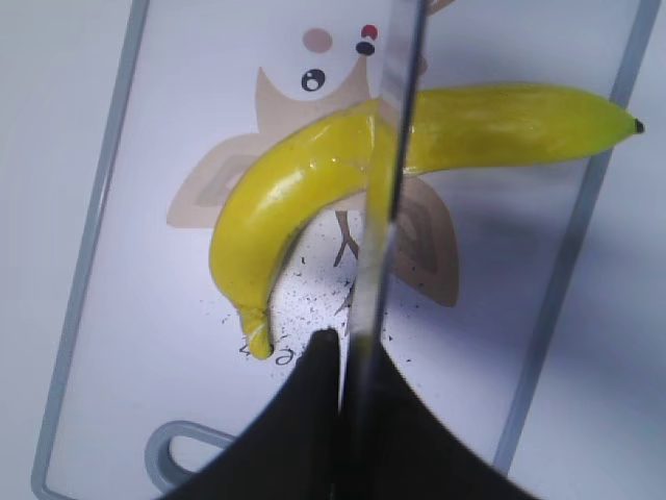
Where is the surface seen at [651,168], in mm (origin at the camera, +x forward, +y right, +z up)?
(214, 132, 27)

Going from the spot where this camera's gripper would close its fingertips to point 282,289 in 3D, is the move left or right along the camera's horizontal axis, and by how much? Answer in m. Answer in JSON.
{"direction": "left", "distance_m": 0.025}

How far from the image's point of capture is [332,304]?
8.98 inches

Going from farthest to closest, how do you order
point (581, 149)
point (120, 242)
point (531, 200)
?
point (120, 242) → point (531, 200) → point (581, 149)

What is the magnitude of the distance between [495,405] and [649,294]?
80mm

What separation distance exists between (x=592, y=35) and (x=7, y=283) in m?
0.286

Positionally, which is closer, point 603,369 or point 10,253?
point 603,369

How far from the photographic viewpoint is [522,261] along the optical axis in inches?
8.62

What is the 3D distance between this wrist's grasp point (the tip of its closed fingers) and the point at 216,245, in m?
0.103

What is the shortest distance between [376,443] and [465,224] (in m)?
0.158

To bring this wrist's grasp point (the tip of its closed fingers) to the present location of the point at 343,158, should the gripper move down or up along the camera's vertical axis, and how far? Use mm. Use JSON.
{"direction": "up", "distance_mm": 60}

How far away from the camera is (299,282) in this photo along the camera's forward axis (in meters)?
0.229

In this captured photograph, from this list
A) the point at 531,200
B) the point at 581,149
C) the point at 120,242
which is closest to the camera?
the point at 581,149

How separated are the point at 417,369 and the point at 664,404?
0.346ft

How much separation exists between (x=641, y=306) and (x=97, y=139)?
0.824 feet

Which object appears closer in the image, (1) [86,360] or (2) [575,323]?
(2) [575,323]

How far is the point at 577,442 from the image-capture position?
0.741 feet

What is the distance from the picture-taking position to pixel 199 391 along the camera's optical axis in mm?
239

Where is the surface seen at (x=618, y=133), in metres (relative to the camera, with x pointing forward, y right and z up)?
(0.190, 0.105, 0.036)

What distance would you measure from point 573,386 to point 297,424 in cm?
18.6

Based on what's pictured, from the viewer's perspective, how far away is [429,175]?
22.0 cm

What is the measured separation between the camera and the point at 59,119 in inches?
9.44

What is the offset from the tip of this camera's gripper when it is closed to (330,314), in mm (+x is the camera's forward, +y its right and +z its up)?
(108, -3, -4)

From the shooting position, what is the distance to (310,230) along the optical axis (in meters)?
0.227

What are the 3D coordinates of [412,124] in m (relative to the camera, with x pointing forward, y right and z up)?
(0.191, 0.030, 0.041)

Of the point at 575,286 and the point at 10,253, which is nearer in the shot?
the point at 575,286

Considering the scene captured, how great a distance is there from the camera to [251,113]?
227mm
